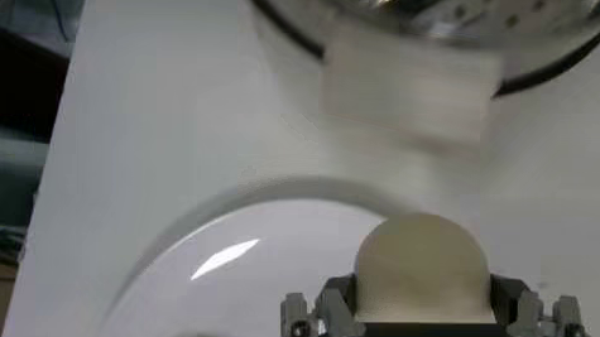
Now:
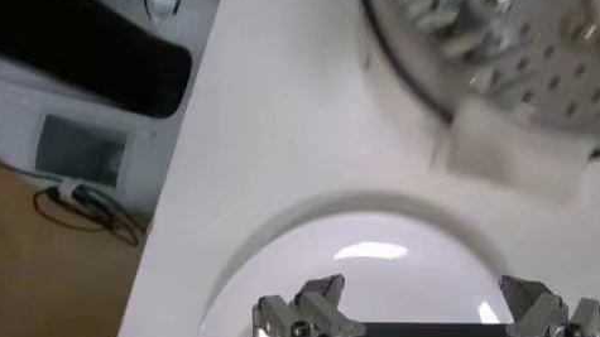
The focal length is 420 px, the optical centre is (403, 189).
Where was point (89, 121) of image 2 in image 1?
[4, 160]
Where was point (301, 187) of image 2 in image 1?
[203, 185]
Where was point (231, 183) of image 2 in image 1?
[119, 190]
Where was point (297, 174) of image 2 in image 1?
[198, 171]
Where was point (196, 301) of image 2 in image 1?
[85, 334]
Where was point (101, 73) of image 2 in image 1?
[5, 103]
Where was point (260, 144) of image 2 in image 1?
[151, 141]
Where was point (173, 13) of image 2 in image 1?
hidden
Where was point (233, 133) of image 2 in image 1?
[116, 132]
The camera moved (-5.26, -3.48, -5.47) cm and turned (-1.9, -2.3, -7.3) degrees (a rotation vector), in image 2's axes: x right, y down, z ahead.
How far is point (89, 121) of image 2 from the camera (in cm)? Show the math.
Same point in image 1: (4, 160)
Lens distortion: small
Corrected for the turn = (4, 160) rotated by (1.9, 2.3, 7.3) degrees = (41, 99)
Disparity in x = 41 - 89 = -48 px
Pixels from centre = 41 - 403 = -362 px
Depth = (focal length * move right - pixels from centre * move ahead) / disparity = (420 * (-5.26) - (-362) * (-5.47)) / (-48) = (-2209.2 - 1980.14) / (-48) = -4189.34 / (-48) = 87.3 cm
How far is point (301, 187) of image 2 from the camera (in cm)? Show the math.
Same point in image 1: (203, 185)
Lens distortion: small
Corrected for the turn = (203, 185) rotated by (1.9, 2.3, 7.3) degrees = (226, 147)
Disparity in x = 226 - 301 = -75 px
Pixels from centre = 226 - 403 = -177 px
Depth = (focal length * move right - pixels from centre * move ahead) / disparity = (420 * (-5.26) - (-177) * (-5.47)) / (-75) = (-2209.2 - 968.19) / (-75) = -3177.39 / (-75) = 42.4 cm
